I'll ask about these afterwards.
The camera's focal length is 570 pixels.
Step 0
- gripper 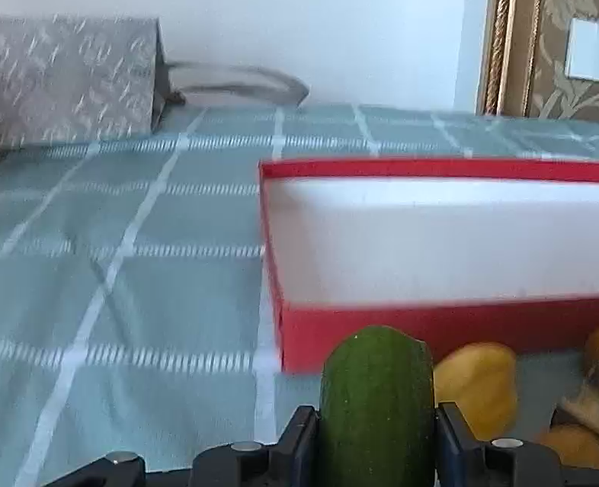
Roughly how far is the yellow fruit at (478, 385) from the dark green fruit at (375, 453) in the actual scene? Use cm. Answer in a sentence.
The vector from the yellow fruit at (478, 385) to the dark green fruit at (375, 453) has a length of 8.2cm.
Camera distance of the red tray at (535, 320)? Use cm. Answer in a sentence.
The red tray at (535, 320) has a depth from the camera of 23.7cm.
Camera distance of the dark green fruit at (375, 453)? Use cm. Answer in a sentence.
The distance between the lens and the dark green fruit at (375, 453) is 12.3cm.
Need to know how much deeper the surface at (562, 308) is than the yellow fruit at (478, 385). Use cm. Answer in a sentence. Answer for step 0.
Along the optical axis, the surface at (562, 308) is offset behind the yellow fruit at (478, 385) by 4.4cm.
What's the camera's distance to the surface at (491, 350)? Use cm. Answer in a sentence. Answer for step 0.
The surface at (491, 350) appears at a camera distance of 20.2cm.
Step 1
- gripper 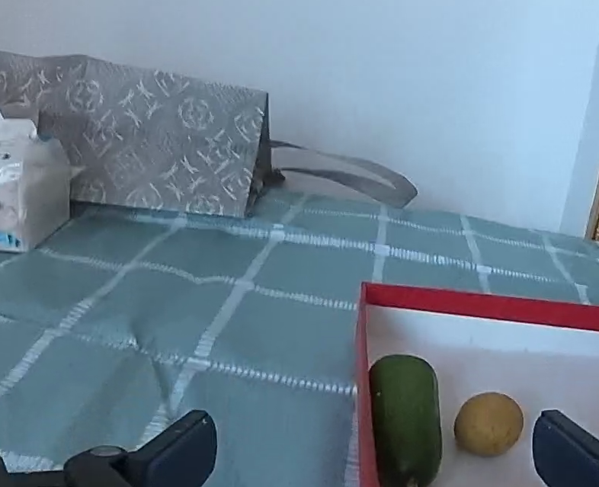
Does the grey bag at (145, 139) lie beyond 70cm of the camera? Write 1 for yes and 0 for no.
0
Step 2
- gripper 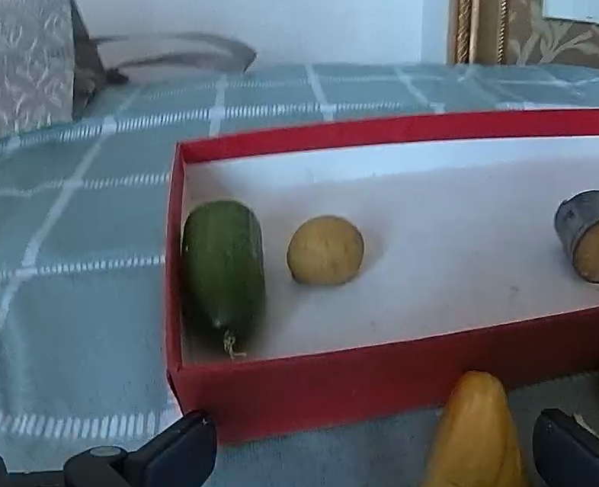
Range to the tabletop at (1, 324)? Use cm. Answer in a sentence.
The distance between the lens and the tabletop at (1, 324) is 23.0cm.
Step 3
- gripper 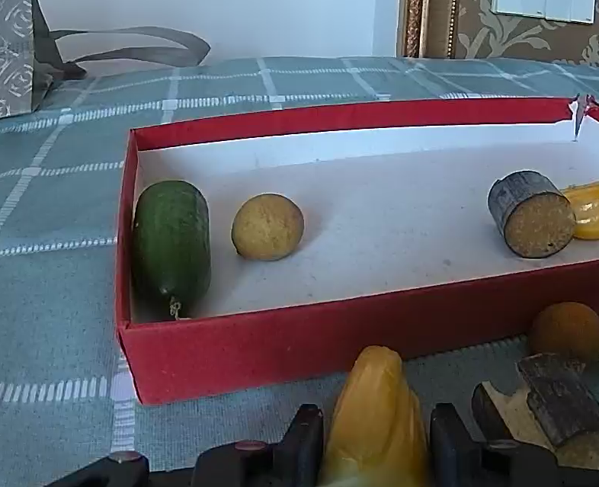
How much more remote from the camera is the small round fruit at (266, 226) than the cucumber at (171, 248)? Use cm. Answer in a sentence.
The front-to-back separation from the cucumber at (171, 248) back to the small round fruit at (266, 226) is 3.2cm.
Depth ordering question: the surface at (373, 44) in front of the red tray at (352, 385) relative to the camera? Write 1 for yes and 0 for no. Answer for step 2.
0
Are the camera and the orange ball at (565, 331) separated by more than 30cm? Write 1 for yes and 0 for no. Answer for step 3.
0
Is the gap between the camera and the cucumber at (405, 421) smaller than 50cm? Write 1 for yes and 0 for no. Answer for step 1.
1
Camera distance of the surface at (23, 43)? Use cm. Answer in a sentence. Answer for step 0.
The camera is separated from the surface at (23, 43) by 50.0cm.
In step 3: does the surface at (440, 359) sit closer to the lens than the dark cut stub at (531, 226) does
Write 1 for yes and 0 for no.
1
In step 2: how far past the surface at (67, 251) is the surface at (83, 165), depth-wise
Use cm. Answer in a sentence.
Subtracting the depth of the surface at (67, 251) from that of the surface at (83, 165) gives 10.4cm.
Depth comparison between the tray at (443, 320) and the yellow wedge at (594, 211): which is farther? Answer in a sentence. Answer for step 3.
Of the tray at (443, 320) and the yellow wedge at (594, 211), the one with the larger depth is the yellow wedge.
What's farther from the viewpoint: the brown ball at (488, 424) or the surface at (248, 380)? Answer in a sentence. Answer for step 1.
Looking at the brown ball at (488, 424) and the surface at (248, 380), the one further back is the surface at (248, 380).
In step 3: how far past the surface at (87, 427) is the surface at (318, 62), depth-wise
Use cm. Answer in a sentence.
Behind the surface at (87, 427), at a greater camera distance, sits the surface at (318, 62), by 43.5cm.
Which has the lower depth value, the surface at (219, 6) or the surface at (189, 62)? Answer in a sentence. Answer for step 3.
Between the surface at (219, 6) and the surface at (189, 62), the one that comes first in depth is the surface at (189, 62).
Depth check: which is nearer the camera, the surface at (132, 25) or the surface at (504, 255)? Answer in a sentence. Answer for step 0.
In the depth comparison of the surface at (132, 25) and the surface at (504, 255), the closer one is the surface at (504, 255).
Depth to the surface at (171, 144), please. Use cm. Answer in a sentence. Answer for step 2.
Relative to the camera, the surface at (171, 144) sits at a depth of 41.2cm.
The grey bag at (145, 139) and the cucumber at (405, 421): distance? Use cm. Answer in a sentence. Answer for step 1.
A straight line from the grey bag at (145, 139) to the cucumber at (405, 421) would be 38.7cm long.
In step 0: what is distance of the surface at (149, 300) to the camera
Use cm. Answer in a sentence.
The range from the camera to the surface at (149, 300) is 29.3cm.
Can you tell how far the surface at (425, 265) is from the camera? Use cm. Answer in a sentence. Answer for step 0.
The distance from the camera to the surface at (425, 265) comes out to 32.6cm.
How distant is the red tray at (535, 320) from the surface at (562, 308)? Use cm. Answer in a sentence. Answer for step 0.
The red tray at (535, 320) lies at a distance from the surface at (562, 308) of about 1.4cm.
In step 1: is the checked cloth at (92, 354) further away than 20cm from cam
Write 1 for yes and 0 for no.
1
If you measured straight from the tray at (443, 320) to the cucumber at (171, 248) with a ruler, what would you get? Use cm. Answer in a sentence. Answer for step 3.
The tray at (443, 320) and the cucumber at (171, 248) are 10.3cm apart.
